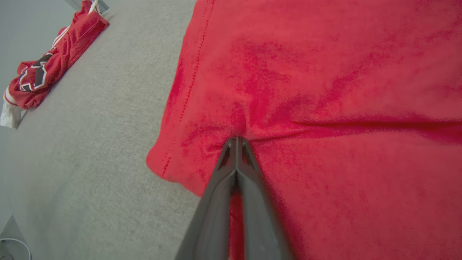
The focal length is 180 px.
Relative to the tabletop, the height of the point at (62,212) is 0.0 centimetres.
